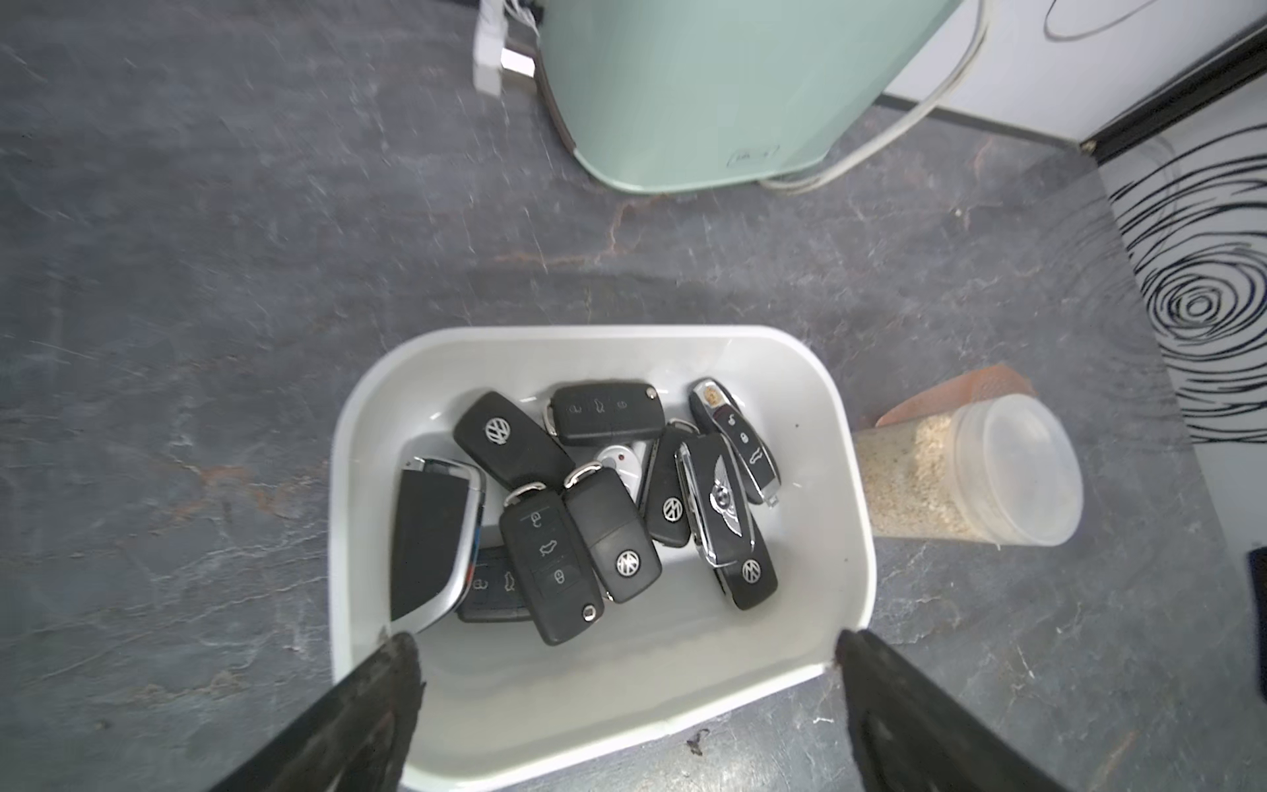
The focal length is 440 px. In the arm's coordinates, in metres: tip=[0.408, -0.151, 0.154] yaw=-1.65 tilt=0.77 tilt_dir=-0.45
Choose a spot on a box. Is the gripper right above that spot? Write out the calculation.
Box: at (604, 333)
Where the gripper would land: (538, 574)
Error right in the picture ~ 0.021 m
Error up in the picture ~ 0.106 m
Picture right, in the arm's axes = (cos(yaw), sin(yaw)) = (cos(-1.65), sin(-1.65)) = (-0.079, -0.997)
Picture up, in the arm's axes = (-sin(yaw), cos(yaw)) = (0.997, -0.079)
Move = error right * picture right + error up * picture up = 0.021 * (-0.079, -0.997) + 0.106 * (0.997, -0.079) = (0.104, -0.029) m
New position = tip + move = (0.408, -0.151) + (0.104, -0.029) = (0.512, -0.180) m
Distance to move = sqrt(0.104**2 + (-0.029)**2) = 0.108 m
Lined up (within 0.02 m)? 0.108 >= 0.02, so no
